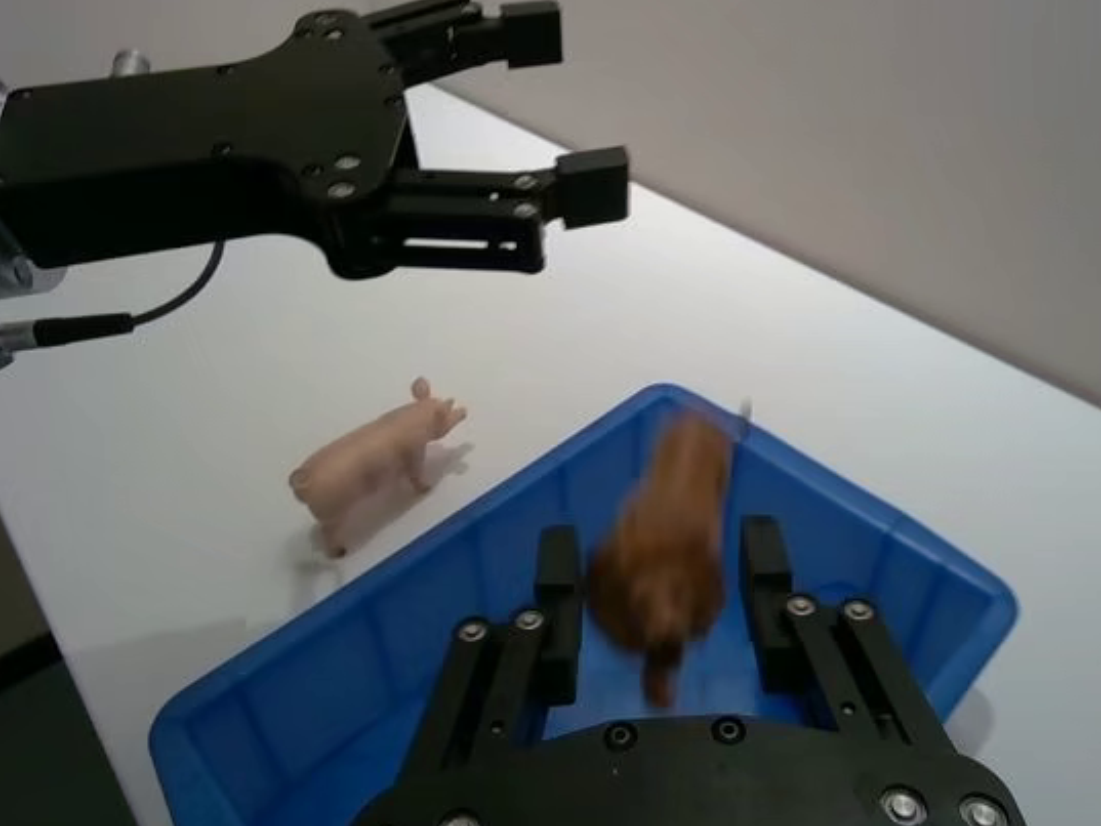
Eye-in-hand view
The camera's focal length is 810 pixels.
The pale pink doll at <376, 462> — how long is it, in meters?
0.09m
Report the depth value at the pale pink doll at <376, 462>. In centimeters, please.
38cm
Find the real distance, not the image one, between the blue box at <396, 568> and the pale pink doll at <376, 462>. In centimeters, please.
10cm
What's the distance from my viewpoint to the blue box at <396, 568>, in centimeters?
29cm
